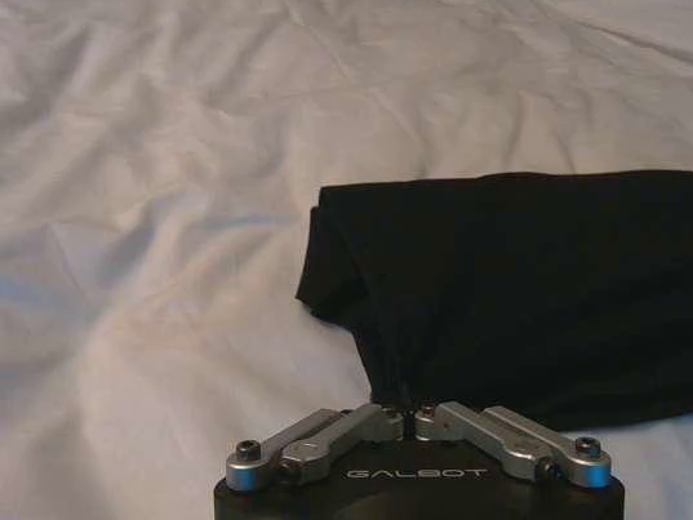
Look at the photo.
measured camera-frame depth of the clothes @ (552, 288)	27.9 cm
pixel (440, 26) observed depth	83.4 cm
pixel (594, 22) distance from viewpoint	100.7 cm
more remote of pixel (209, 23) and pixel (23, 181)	pixel (209, 23)
